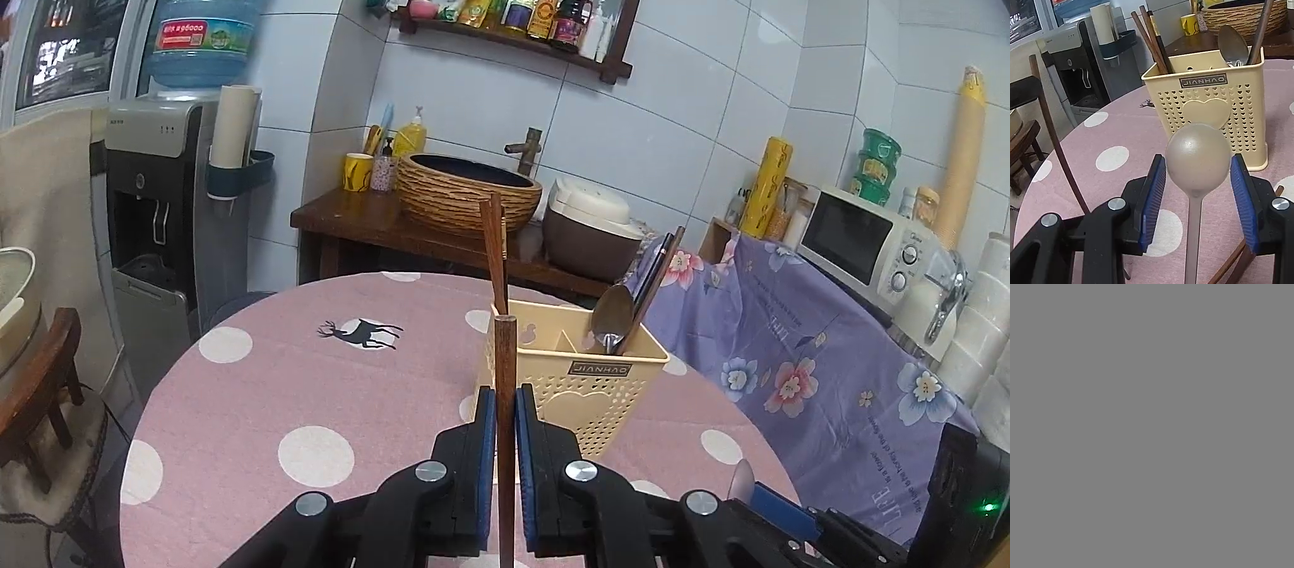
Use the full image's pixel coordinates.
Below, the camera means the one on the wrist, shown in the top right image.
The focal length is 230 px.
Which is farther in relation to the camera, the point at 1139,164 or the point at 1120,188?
the point at 1139,164

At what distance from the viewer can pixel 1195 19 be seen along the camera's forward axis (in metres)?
1.071

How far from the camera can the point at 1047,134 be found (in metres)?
1.168

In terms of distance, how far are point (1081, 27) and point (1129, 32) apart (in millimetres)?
241

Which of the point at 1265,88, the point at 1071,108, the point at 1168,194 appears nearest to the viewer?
the point at 1168,194

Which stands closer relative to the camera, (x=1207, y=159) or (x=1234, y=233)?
(x=1207, y=159)

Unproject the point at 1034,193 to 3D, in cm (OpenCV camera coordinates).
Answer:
(-24.0, 11.1, 41.9)

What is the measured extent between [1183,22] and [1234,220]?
110.5cm

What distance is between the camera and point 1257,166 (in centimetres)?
29.5

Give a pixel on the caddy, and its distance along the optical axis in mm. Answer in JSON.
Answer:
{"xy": [1209, 107], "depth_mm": 258}

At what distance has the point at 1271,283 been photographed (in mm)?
175

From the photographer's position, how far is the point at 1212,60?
28.5 centimetres

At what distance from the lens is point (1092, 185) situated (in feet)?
1.279

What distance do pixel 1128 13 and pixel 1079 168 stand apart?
86.5 cm

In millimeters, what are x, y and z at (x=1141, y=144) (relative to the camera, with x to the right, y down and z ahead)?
(-20, 5, 444)

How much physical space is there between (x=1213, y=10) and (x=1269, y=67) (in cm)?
38.7

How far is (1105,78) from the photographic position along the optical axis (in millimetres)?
1016

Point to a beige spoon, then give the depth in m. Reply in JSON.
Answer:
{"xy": [1198, 160], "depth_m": 0.118}

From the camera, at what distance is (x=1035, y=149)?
704 millimetres
